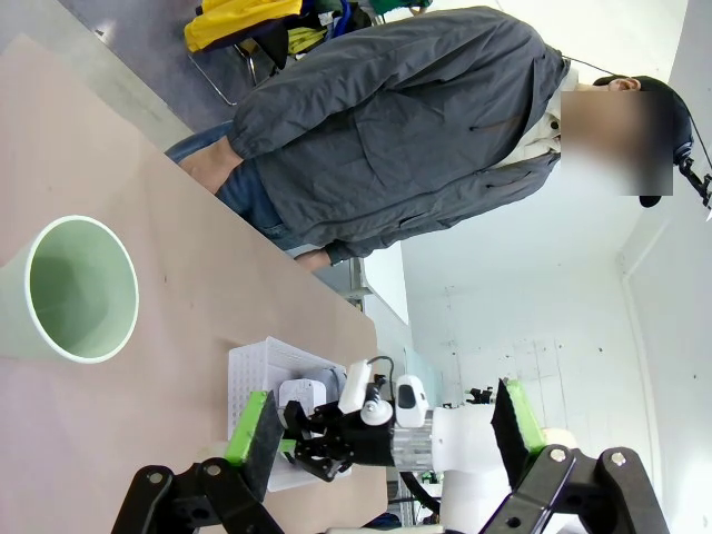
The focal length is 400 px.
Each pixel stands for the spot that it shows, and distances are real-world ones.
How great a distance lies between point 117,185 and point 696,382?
327.6 centimetres

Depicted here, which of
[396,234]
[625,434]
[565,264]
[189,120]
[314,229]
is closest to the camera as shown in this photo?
[314,229]

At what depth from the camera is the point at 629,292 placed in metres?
3.009

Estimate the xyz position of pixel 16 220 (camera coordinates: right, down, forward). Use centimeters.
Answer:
(-32.1, -4.9, 27.9)

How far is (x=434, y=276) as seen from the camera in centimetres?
367.8

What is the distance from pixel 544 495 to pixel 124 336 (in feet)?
0.788

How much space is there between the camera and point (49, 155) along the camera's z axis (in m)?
0.320

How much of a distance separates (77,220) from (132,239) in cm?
24.9

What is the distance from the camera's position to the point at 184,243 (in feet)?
1.701

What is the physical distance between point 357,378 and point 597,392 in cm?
319.2

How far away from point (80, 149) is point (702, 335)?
3.198 m

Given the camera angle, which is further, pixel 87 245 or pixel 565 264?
pixel 565 264

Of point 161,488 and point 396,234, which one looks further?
point 396,234

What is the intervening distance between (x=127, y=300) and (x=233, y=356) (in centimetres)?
33.7

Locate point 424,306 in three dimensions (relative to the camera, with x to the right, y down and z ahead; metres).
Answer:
(0.639, 0.315, 3.766)

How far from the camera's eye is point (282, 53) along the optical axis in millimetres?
1956

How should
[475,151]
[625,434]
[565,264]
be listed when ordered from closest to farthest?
[475,151]
[625,434]
[565,264]

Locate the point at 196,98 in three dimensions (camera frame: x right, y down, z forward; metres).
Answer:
(-0.834, -0.908, 1.847)

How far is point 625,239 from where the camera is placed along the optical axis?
9.615 ft

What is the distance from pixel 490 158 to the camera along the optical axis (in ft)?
2.245

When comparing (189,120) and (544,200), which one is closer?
(189,120)

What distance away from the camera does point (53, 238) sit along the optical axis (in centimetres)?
20.0

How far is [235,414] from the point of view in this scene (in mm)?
530
